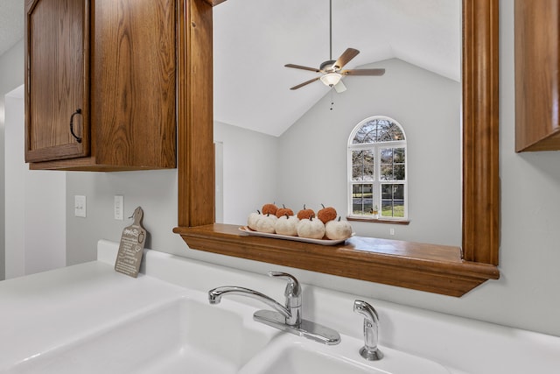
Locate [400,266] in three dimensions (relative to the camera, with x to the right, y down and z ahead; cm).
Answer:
(28, 18, 66)

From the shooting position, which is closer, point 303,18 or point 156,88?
point 156,88

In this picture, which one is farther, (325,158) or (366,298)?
(325,158)

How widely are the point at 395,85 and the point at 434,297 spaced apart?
16.5 feet

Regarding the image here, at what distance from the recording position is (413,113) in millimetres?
4832

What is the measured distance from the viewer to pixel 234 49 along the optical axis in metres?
3.41

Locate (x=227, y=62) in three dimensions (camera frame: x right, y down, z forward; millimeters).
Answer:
(-652, -1557, 3588)

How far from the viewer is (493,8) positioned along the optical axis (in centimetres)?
60

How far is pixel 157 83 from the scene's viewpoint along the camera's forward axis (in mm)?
1042

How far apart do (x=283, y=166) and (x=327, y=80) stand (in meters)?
3.12

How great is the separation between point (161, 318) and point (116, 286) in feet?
0.91

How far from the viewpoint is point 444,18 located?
275cm

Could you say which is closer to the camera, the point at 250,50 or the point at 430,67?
the point at 250,50

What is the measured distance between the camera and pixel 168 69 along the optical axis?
3.52ft

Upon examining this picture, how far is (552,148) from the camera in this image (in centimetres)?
52

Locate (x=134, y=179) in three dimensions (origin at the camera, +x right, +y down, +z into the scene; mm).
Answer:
(-640, -35, 1258)

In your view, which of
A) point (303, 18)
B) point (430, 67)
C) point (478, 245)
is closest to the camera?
point (478, 245)

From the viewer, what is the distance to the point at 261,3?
2910 millimetres

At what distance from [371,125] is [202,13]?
4655 millimetres

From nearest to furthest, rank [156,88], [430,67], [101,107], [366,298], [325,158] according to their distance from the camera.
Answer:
[366,298], [101,107], [156,88], [430,67], [325,158]

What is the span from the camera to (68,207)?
1.58 m

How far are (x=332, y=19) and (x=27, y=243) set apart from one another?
3942 millimetres

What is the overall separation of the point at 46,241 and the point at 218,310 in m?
2.83
